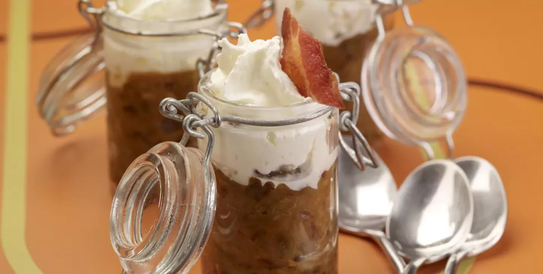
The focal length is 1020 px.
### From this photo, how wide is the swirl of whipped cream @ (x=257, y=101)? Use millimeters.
41 mm.

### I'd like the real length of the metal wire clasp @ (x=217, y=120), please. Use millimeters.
69 mm.

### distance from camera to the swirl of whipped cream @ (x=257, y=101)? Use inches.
13.5 in.

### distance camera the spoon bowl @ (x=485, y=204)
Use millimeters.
410 mm.

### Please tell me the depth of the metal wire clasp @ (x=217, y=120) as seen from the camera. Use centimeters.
33.5 cm.

